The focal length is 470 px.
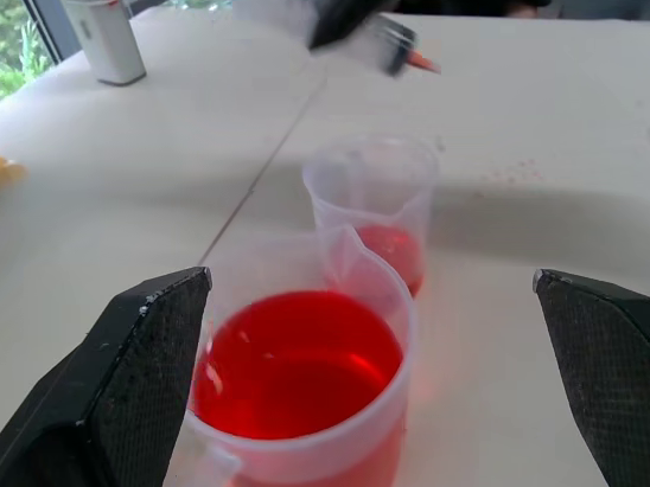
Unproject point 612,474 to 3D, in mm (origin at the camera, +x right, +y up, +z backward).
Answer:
(47, -38, -74)

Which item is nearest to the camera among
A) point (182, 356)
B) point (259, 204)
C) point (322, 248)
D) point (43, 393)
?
point (43, 393)

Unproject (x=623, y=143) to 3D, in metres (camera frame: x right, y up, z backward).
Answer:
(0.262, 0.088, -0.407)

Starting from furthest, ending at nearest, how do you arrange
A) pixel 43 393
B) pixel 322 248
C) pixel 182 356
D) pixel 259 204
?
1. pixel 259 204
2. pixel 322 248
3. pixel 182 356
4. pixel 43 393

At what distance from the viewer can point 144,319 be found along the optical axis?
7.1 centimetres

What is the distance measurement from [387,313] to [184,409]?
0.126m

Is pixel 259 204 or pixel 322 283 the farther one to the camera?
pixel 259 204

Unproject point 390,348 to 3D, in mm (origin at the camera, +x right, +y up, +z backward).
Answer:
(29, -46, -203)

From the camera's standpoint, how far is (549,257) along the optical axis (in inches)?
12.38

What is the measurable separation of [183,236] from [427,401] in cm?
22.2

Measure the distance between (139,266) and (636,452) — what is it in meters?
0.333

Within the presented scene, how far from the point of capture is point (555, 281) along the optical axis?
92mm

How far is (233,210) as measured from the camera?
0.384 metres

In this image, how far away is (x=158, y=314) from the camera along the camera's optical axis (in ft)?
0.246

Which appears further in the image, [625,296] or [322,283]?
[322,283]

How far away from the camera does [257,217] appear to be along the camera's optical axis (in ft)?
1.228

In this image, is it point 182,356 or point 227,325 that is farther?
point 227,325

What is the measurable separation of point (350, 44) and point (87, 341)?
21.9 centimetres

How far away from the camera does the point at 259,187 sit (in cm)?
40.4

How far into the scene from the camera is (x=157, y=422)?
0.237 ft

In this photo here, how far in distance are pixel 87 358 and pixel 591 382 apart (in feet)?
0.267

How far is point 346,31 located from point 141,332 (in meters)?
0.207

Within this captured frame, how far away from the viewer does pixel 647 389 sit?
0.066 m
